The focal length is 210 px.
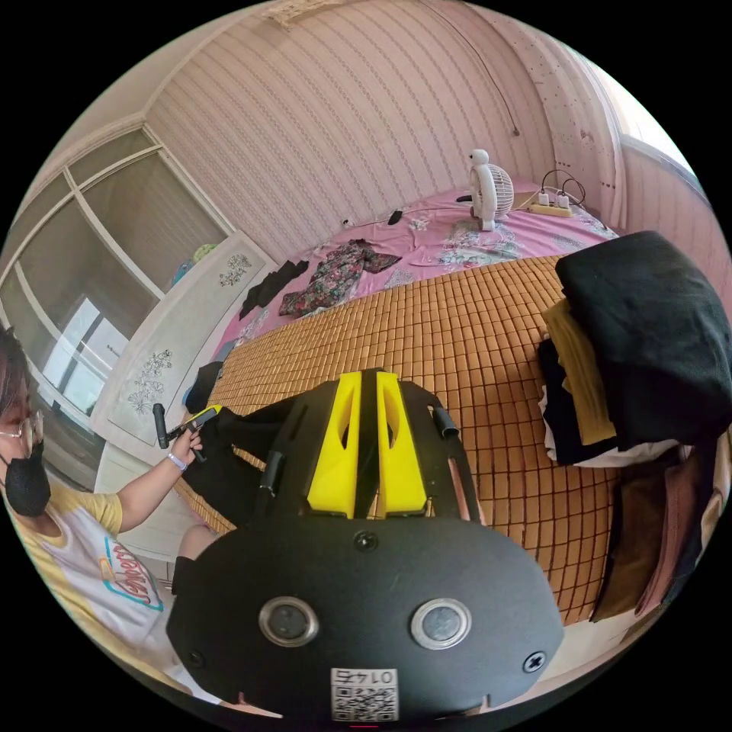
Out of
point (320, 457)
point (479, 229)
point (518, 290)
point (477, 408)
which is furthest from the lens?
point (479, 229)

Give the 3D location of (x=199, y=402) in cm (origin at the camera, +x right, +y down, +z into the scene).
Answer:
(-87.2, 15.9, 89.9)

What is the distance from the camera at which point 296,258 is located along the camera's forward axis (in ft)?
5.076

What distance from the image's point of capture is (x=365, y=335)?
1.884 feet

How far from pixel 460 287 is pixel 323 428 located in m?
0.560

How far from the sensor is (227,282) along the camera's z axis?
4.355 feet

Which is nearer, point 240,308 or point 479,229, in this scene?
point 479,229

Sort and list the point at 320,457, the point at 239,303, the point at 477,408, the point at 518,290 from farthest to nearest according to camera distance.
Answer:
the point at 239,303 > the point at 518,290 > the point at 477,408 > the point at 320,457

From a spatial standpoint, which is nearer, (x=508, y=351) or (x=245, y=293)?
(x=508, y=351)

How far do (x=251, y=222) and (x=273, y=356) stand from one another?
4.940 ft

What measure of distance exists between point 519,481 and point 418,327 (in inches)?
15.06

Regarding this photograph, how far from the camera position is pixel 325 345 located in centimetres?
63.9

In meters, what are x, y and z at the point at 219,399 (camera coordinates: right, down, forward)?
(-0.677, 0.126, 0.833)

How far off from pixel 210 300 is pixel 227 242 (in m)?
0.557

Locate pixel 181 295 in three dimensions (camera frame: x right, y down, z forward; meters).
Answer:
(-1.221, -0.503, 1.031)

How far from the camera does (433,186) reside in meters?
1.080

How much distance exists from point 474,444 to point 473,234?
2.457 ft

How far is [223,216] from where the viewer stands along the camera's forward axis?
1.308 metres

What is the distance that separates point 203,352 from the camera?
1.150 meters

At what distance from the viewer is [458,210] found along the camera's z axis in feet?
2.700

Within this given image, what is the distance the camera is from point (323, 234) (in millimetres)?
1499

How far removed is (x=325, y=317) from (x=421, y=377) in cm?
47.4

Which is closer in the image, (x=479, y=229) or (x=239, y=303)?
(x=479, y=229)
